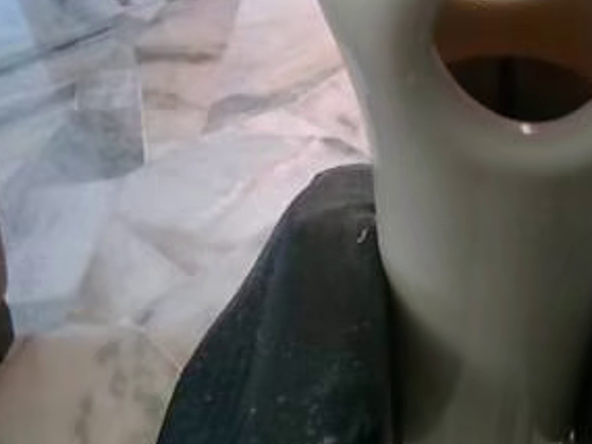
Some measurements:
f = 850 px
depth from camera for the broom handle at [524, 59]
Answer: 2.5 in
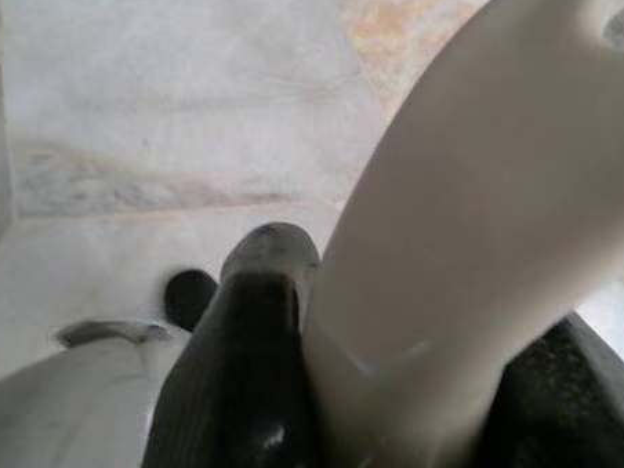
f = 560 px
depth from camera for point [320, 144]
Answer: 25.2 in
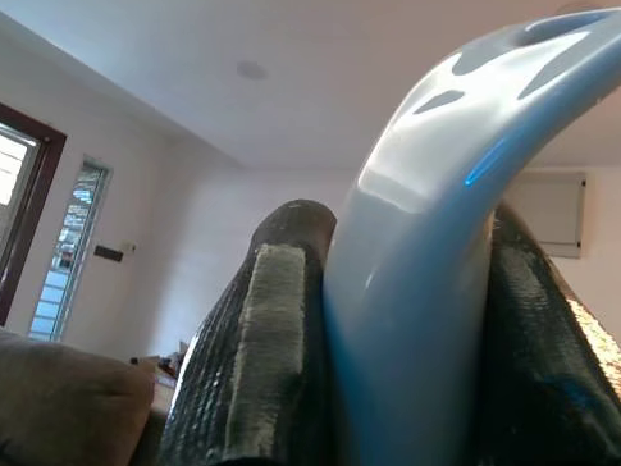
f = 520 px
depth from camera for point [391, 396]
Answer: 2.4 in
